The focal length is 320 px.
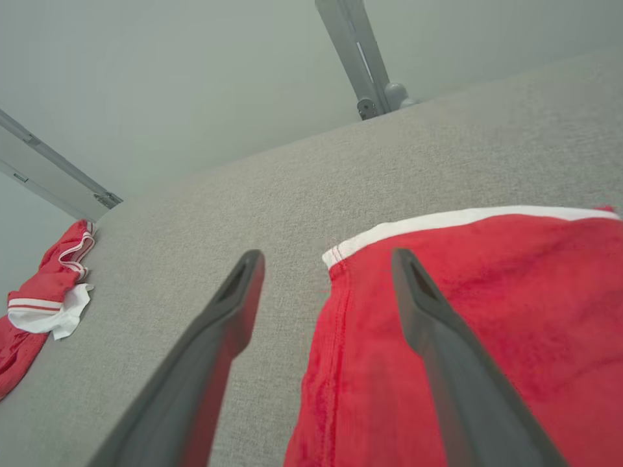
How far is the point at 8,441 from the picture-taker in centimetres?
35.0

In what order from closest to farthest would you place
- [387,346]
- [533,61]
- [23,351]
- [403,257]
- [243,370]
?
[403,257] < [387,346] < [243,370] < [23,351] < [533,61]

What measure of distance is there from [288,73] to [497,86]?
430 mm

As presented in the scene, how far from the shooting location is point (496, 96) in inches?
11.39

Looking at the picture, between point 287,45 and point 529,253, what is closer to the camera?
point 529,253

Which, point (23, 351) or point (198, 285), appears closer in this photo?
point (198, 285)

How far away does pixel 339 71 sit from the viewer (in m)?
0.598

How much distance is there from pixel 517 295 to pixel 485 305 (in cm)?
1.7

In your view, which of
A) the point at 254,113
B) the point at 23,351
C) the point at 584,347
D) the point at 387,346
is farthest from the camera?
the point at 254,113

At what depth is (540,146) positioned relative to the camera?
0.234m

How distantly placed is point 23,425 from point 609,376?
536mm

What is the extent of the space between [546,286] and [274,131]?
2.186ft

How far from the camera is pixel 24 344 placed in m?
0.423

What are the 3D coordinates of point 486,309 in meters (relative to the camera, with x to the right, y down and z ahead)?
(0.097, 0.042, 0.175)

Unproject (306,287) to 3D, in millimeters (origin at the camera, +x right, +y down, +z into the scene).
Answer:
(-4, 44, 258)

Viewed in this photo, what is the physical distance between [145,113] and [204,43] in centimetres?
27.2

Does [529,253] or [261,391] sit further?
[261,391]

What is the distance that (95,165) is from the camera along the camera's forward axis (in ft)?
3.232

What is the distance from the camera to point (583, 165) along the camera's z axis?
0.686 ft

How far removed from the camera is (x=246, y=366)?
24.2cm

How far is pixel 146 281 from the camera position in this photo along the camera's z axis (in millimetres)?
378

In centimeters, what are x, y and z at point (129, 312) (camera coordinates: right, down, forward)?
(-20.6, 9.0, 35.9)

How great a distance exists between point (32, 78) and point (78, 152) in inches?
9.42
